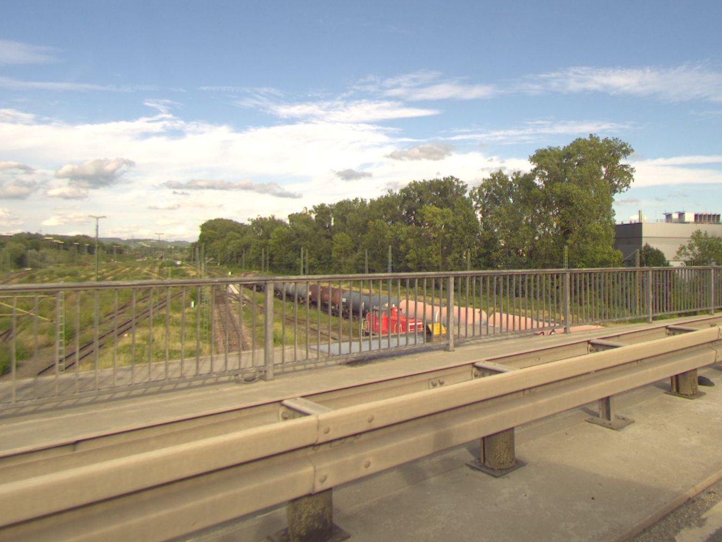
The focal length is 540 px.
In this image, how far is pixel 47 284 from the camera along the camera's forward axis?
4.29 m

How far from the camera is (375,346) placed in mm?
58664

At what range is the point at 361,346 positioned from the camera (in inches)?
2319

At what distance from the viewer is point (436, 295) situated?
6669 millimetres

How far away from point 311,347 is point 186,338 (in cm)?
1442

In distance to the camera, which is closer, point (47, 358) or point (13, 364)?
point (13, 364)

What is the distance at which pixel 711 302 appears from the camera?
10.8 m

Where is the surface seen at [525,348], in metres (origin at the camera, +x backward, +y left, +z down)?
(-50.47, -15.56, 7.03)

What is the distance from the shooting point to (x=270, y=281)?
5363 millimetres

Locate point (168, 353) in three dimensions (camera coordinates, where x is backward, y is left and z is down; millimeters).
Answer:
(-51158, 17309, 7123)

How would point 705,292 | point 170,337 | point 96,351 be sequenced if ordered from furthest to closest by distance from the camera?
point 170,337 → point 96,351 → point 705,292

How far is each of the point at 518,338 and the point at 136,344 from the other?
1412 inches

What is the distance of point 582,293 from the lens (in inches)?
329

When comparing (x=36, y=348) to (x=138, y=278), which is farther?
(x=36, y=348)

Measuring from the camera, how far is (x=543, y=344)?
4710 cm

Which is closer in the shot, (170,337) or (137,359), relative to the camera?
(137,359)

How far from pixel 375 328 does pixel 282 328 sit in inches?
662

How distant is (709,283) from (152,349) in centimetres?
5113

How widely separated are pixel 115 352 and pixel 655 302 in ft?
168

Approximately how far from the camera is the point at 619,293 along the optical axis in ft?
29.4

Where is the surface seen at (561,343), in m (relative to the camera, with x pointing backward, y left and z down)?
(-45.15, -17.02, 5.91)

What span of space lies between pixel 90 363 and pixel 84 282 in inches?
2054

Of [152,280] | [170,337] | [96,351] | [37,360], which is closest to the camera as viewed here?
[152,280]
